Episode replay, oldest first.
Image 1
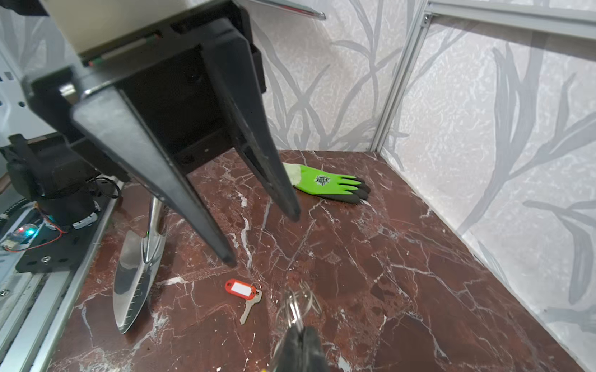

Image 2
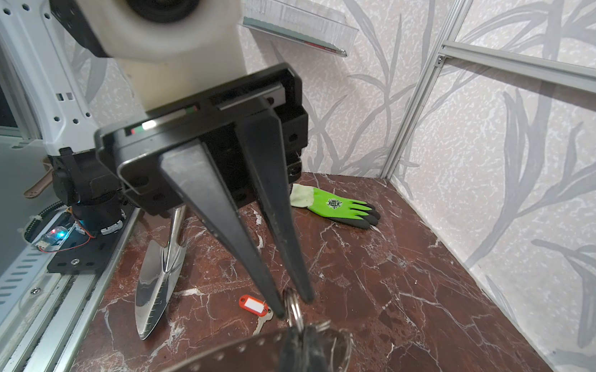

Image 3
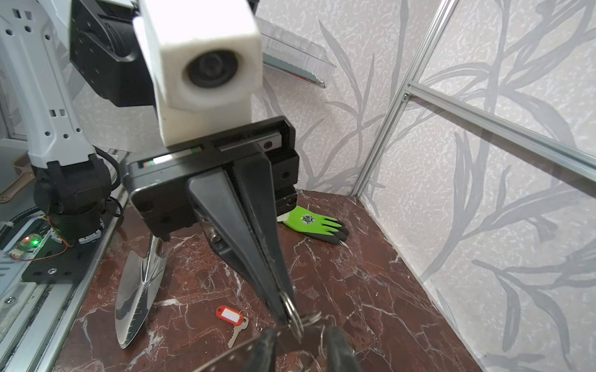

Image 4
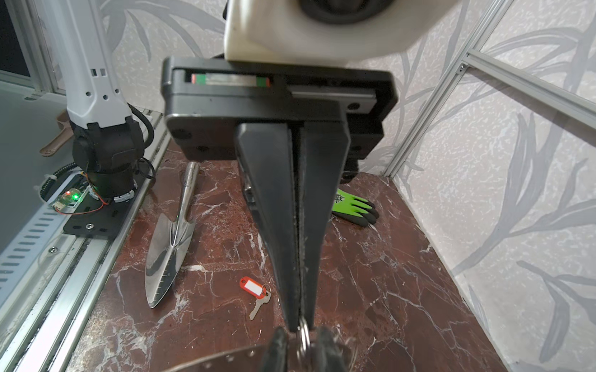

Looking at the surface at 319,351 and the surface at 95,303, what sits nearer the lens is the surface at 319,351.
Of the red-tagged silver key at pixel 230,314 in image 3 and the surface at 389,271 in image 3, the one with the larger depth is the surface at 389,271 in image 3.
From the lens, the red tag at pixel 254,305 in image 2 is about 0.375 m away.
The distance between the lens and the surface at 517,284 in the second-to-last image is 0.477 m.
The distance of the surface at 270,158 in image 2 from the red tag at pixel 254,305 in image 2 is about 0.331 m.
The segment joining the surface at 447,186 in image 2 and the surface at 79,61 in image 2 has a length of 0.961 m.
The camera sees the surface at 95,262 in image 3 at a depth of 0.406 m.
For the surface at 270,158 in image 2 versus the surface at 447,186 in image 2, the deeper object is the surface at 447,186 in image 2.
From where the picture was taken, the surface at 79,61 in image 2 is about 0.578 m away.
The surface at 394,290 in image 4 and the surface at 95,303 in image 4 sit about 0.512 m from each other.
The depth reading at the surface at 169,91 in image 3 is 0.085 m.
